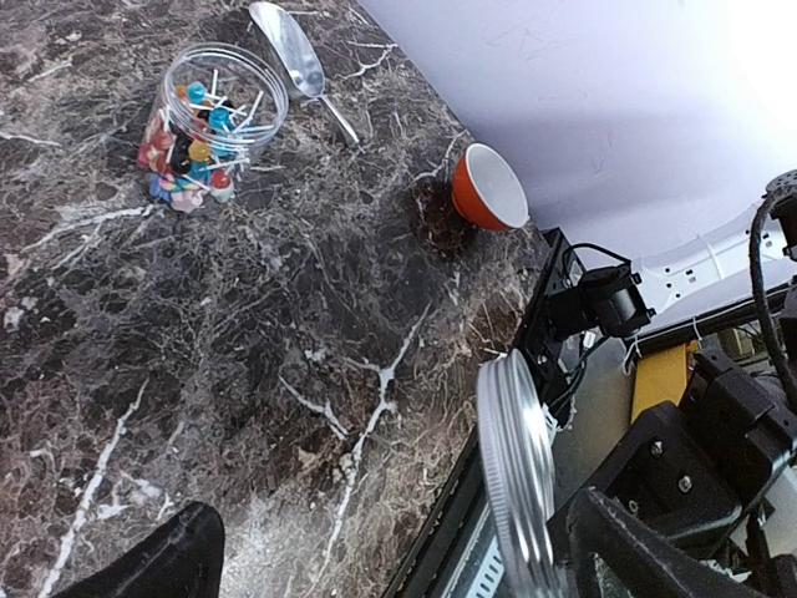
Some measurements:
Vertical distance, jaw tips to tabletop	20cm
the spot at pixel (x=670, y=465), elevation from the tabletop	23cm
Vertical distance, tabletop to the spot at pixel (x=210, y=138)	7cm
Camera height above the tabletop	28cm
